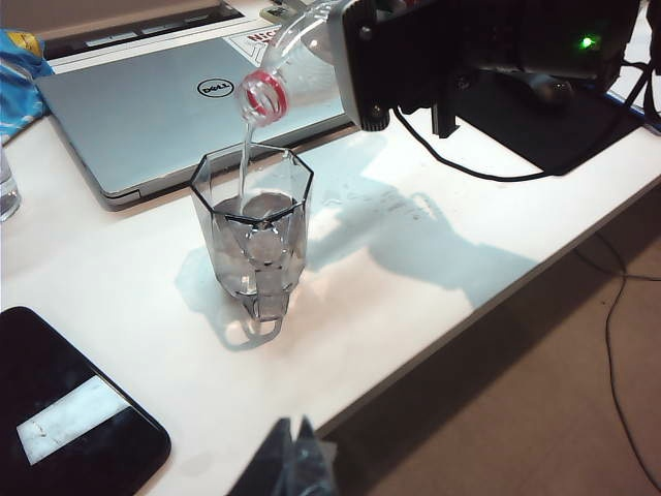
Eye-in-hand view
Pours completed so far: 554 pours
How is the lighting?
The tabletop is brightly lit, with clear shadows and a dark area below it.
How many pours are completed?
554 pours
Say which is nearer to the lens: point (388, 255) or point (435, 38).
Point (435, 38)
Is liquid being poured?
Yes, from a bottle.
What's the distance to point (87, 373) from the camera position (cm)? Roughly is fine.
31 centimetres
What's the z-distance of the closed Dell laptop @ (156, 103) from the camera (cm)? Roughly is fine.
50 centimetres
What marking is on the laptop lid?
It has a Dell logo inside an oval.
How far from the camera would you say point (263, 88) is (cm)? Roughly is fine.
29 centimetres
